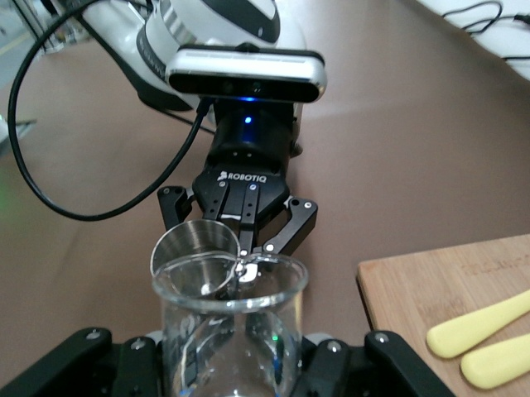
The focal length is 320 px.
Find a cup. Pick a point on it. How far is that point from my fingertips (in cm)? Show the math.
Where the fingertips would meet: at (245, 316), depth: about 16.4 cm
Cup: at (233, 338), depth: about 11.0 cm
Ahead = object depth - fingertip depth = 11.0 - 16.4 = -5.4 cm
Right of the fingertips: about -0.1 cm
Down from the fingertips: about -1.2 cm
Distance = sqrt(ahead^2 + right^2 + down^2) = sqrt((-5.4)^2 + (-0.1)^2 + (-1.2)^2) = 5.5 cm
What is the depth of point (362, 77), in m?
0.58
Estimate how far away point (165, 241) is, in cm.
19.0
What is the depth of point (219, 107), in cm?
24.8
